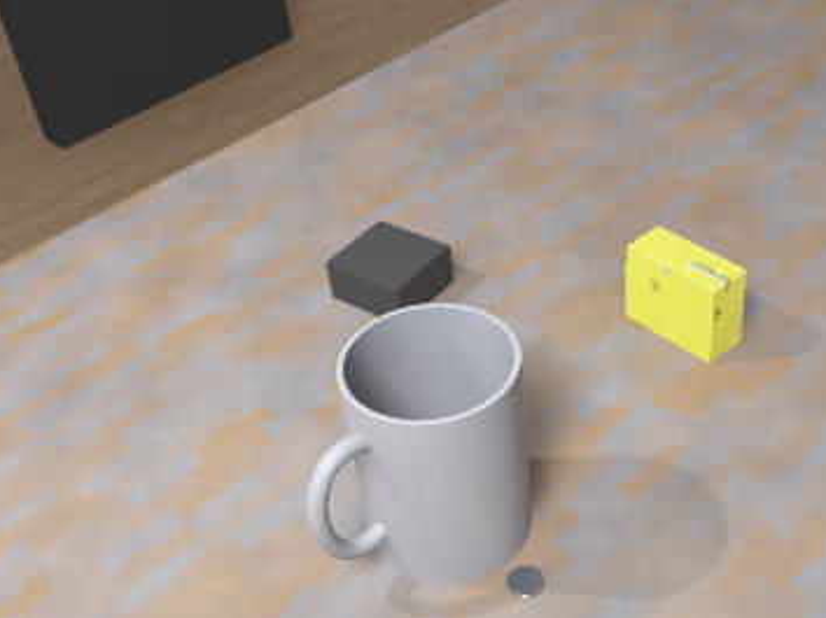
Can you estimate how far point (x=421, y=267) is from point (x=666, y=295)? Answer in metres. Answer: 0.155 m.
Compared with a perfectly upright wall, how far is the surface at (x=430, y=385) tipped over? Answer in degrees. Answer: 0°.
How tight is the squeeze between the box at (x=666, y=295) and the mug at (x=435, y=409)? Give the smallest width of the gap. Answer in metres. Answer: 0.145 m.
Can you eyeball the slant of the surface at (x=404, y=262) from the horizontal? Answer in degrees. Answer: 1°.
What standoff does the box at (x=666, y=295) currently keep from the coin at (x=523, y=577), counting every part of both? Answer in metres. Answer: 0.183 m.
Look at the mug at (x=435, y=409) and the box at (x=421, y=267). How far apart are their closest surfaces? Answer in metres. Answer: 0.124 m.
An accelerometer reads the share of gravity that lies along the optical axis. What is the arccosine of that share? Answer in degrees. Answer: 52°.
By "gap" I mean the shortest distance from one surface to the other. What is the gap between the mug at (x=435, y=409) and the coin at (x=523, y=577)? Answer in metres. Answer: 0.006 m.
